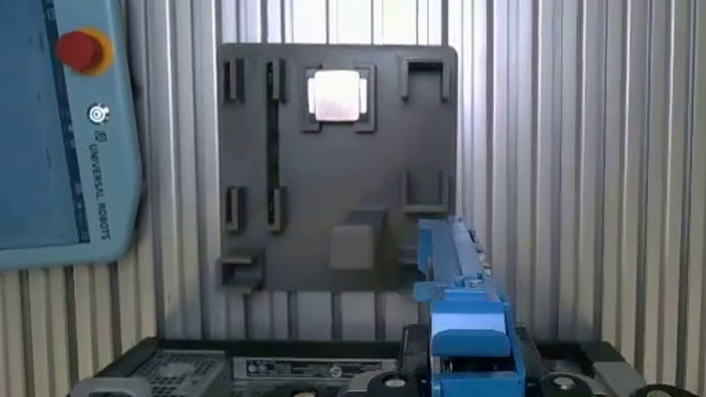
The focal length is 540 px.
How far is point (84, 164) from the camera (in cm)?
43.7
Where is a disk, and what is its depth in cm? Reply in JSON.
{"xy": [470, 368], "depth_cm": 11.9}
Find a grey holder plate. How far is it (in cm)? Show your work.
Pixel: (317, 197)
Endpoints: (337, 46), (337, 292)
Span in the image = 292 - 46 = 246 px
Actual span ~ 21.6 cm
Depth = focal length * actual span / span in the image = 540 * 21.6 / 246 = 47.4 cm
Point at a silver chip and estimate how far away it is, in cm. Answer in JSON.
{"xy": [337, 95], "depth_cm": 45.3}
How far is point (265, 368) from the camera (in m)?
0.47
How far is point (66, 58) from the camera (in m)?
0.41
